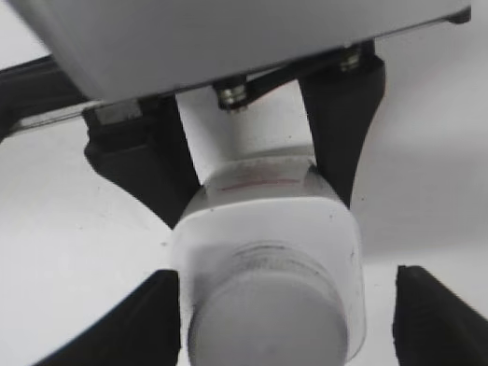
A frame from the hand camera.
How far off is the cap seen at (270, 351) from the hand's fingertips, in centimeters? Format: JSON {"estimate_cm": 1.7}
